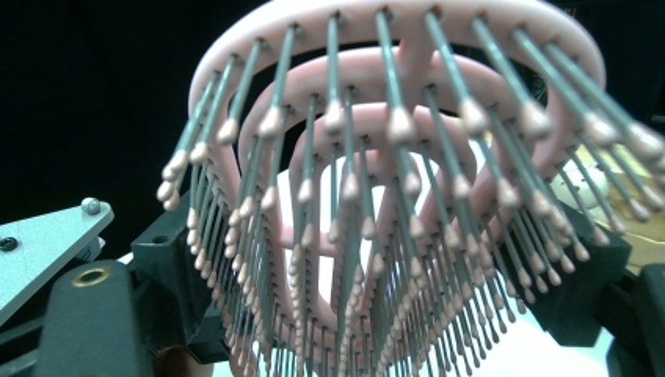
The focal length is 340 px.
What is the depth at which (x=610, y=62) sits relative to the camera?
1.323 meters

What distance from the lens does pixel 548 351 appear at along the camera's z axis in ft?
0.715

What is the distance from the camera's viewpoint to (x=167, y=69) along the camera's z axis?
98.8 centimetres

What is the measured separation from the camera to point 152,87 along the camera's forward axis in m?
1.007

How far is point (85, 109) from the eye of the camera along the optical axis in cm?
100.7

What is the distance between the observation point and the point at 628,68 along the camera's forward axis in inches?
49.26

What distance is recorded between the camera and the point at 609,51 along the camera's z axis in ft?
4.367

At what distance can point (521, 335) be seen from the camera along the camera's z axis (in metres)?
0.230
